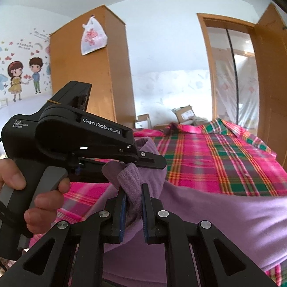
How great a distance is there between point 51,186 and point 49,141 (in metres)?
0.04

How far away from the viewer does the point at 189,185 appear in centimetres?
29.3

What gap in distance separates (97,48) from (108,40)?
14.9 cm

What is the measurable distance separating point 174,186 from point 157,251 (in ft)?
0.43

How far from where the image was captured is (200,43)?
3.865 ft

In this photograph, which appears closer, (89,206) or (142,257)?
(142,257)

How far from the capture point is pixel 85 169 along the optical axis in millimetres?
157

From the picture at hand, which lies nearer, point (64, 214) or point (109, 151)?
point (109, 151)

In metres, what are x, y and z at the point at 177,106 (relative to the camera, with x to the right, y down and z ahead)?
(0.400, -0.439, 1.543)

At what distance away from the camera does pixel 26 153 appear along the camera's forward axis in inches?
3.23

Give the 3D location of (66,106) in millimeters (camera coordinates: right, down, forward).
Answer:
(-58, -29, 90)

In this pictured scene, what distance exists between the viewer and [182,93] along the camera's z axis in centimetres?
147.1

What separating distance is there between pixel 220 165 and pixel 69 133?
0.40 m

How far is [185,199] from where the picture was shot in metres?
0.22

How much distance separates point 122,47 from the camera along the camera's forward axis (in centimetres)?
125.9

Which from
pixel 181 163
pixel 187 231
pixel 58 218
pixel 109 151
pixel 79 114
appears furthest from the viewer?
pixel 181 163

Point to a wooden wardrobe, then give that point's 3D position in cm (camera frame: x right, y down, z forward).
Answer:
(91, 77), at (-46.7, -62.4, 109.9)

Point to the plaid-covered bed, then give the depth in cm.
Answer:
[213, 154], 42.7 cm

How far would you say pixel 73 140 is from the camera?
98 mm
